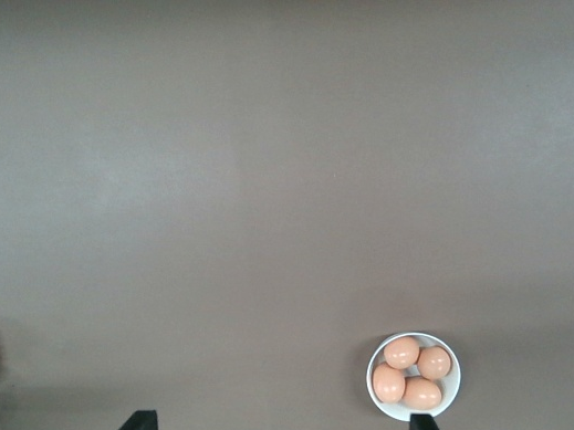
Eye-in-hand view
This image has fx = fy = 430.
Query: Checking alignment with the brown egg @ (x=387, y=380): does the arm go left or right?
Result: right
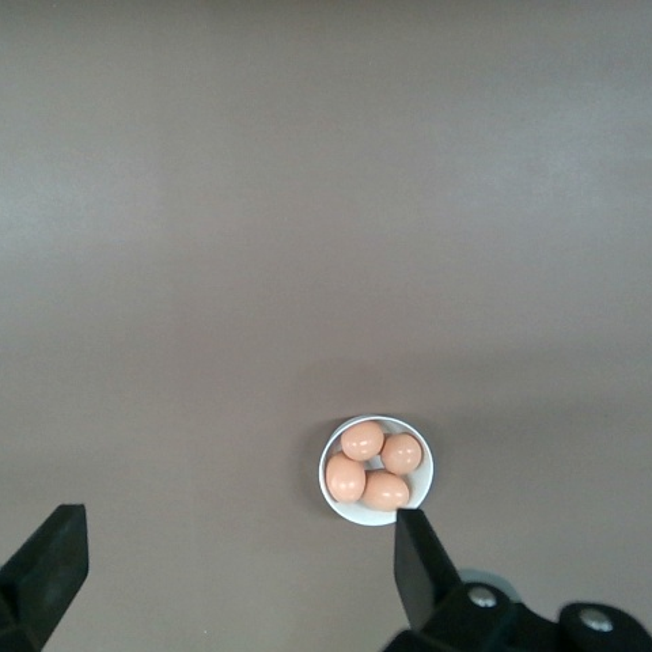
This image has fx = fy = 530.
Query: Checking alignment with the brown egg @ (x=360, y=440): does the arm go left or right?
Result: right
